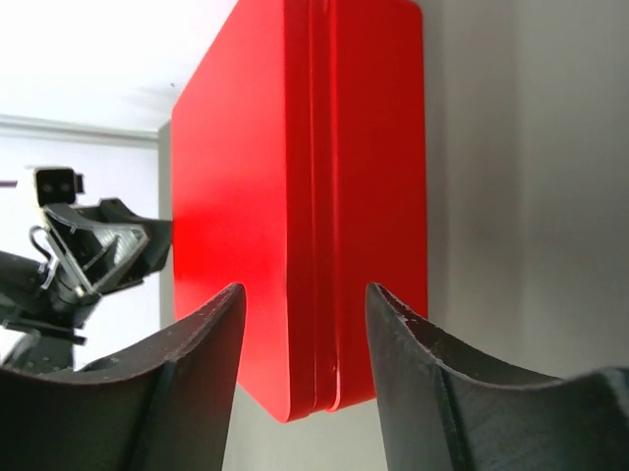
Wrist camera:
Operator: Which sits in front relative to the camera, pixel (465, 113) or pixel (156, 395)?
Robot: Pixel (156, 395) is in front.
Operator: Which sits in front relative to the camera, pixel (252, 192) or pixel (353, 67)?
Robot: Pixel (353, 67) is in front.
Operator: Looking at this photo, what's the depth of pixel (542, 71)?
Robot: 13.7 centimetres, roughly.
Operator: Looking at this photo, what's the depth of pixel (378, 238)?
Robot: The depth is 16.5 centimetres.
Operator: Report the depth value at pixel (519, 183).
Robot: I'd estimate 14.5 centimetres.
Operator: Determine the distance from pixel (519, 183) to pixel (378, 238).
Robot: roughly 5.8 centimetres
